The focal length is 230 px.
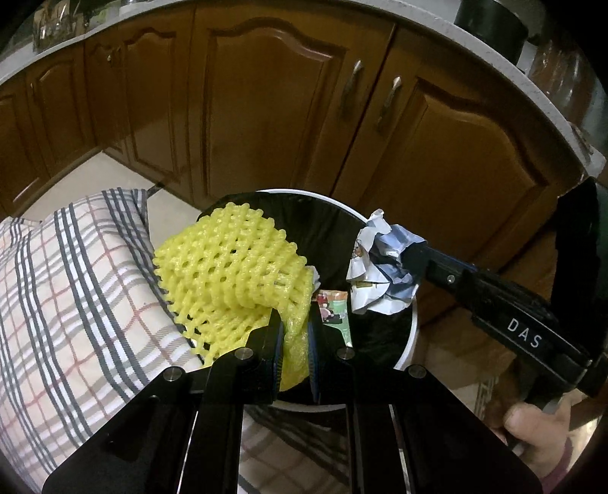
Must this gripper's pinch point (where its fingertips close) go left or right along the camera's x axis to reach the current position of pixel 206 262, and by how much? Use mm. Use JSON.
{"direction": "left", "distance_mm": 41}

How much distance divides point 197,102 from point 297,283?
60.6cm

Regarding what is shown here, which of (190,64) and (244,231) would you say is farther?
(190,64)

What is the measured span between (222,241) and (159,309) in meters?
0.09

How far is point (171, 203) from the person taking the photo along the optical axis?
850 mm

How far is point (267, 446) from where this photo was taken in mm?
110

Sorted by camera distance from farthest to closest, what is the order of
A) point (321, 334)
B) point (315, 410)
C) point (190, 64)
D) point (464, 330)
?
point (464, 330), point (190, 64), point (315, 410), point (321, 334)

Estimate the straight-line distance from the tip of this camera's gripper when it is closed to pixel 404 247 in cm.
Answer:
8.5

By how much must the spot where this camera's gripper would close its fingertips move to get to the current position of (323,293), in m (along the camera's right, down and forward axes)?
(0.037, 0.017, 0.148)

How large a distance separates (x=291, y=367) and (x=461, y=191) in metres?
0.44

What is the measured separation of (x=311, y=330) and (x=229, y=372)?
3.9 cm

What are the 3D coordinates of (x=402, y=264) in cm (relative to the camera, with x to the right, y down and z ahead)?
(7.3, 1.0, 14.4)

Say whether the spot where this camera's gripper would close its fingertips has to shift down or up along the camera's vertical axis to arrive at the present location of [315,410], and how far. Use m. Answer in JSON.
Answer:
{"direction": "down", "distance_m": 0.062}

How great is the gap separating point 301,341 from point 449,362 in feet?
2.58

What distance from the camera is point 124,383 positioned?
0.12m

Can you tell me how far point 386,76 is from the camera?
0.947ft

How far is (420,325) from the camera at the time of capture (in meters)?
0.70

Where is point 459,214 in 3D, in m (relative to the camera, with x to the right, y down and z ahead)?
(0.341, -0.073, 0.388)

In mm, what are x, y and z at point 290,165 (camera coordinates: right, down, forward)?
(-5, -193, 510)

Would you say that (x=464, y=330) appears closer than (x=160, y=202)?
Yes

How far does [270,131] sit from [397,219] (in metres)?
0.34

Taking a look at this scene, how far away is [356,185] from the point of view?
1.536ft

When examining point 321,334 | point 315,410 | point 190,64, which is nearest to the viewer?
point 321,334

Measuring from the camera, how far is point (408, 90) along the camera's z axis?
28.8 centimetres

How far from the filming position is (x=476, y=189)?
0.34 m

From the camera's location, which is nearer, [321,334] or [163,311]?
[321,334]

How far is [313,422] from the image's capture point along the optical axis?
0.13 m
